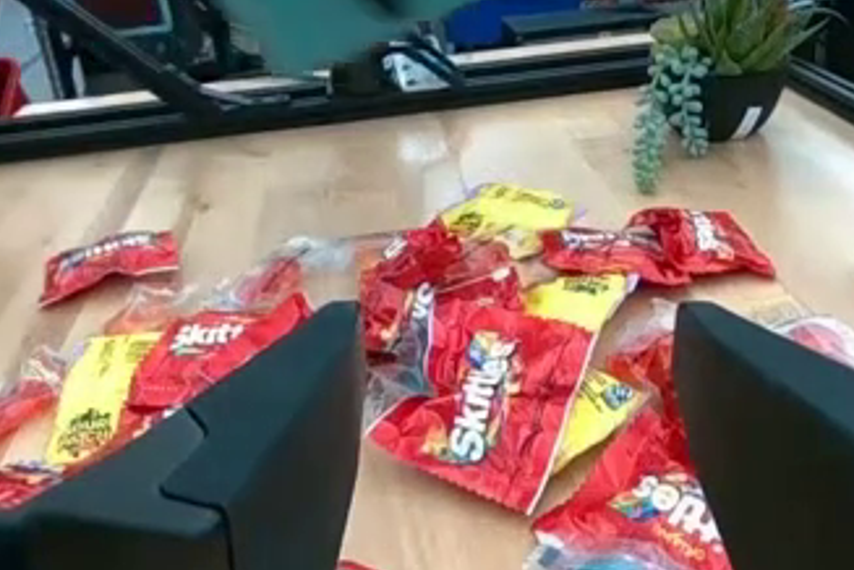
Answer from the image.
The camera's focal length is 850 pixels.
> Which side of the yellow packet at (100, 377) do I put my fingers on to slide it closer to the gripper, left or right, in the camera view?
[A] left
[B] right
[A] left
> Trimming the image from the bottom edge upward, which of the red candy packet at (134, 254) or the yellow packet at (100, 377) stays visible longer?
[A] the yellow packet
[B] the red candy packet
[B] the red candy packet
